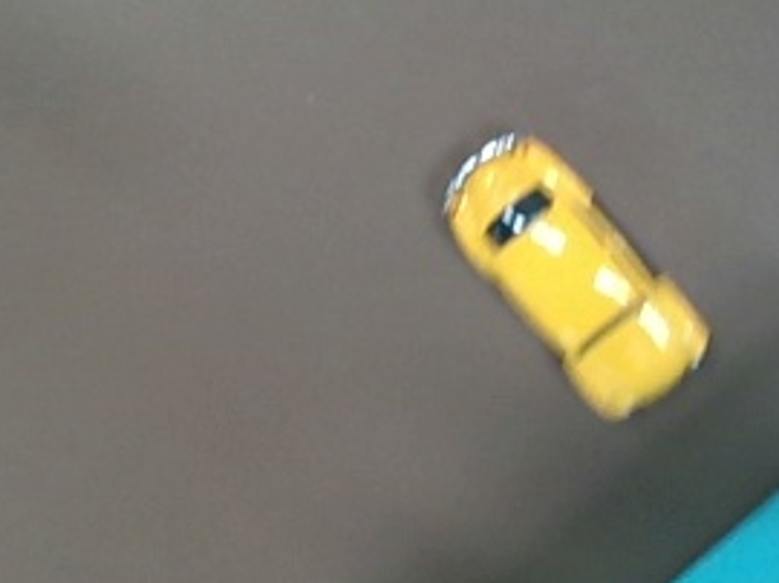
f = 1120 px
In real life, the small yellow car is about 11 cm long.
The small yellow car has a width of 4 cm.
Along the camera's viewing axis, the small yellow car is 39 cm out.
